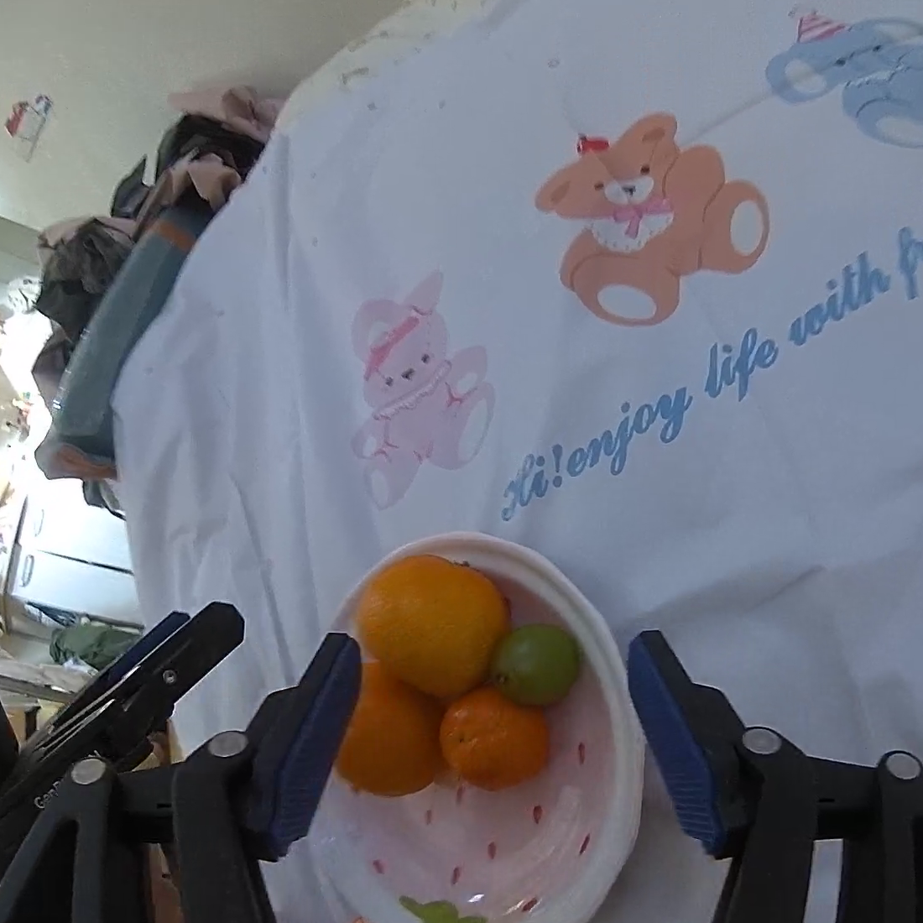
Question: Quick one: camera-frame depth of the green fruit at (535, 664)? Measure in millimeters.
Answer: 178 millimeters.

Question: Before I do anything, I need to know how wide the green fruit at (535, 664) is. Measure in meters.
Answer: 0.032 meters.

